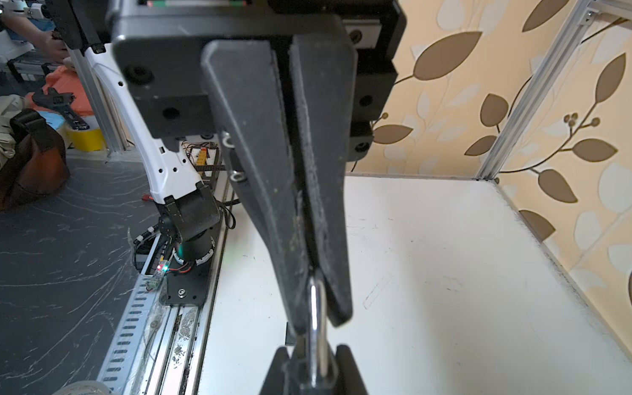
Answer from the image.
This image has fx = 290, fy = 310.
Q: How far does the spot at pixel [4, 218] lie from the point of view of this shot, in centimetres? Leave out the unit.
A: 53.5
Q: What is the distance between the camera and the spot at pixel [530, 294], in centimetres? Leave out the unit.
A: 55.5
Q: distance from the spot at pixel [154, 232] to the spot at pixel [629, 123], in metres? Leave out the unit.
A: 0.908
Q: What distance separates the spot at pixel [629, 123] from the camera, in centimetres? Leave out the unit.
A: 52.8
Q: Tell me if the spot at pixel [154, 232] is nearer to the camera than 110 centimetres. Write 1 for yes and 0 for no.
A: 1
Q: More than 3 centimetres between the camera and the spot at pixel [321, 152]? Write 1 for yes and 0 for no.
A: 1
